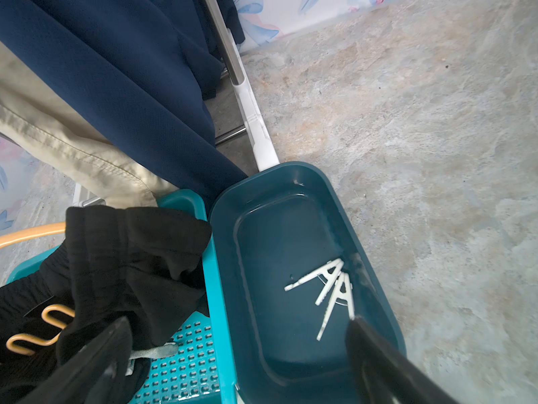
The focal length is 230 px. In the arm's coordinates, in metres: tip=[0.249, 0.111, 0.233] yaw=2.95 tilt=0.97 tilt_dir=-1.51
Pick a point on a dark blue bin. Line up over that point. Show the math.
Dark blue bin: pixel (284, 175)
Going straight down, the gripper lands at: (307, 326)
Error right in the picture ≈ -0.005 m
Error up in the picture ≈ 0.175 m
Picture right, in the arm's axes = (cos(yaw), sin(yaw)) = (cos(2.95), sin(2.95)) = (-0.982, 0.190)
Picture up, in the arm's axes = (-sin(yaw), cos(yaw)) = (-0.190, -0.982)
Move = error right × picture right + error up × picture up = -0.005 × (-0.982, 0.190) + 0.175 × (-0.190, -0.982) = (-0.028, -0.173) m
Target = tip + move = (0.249, 0.111) + (-0.028, -0.173) = (0.221, -0.062) m
Distance to move = √((-0.028)² + (-0.173)²) = 0.175 m
Lined up already (within 0.02 m)? 0.175 ≥ 0.02, so no
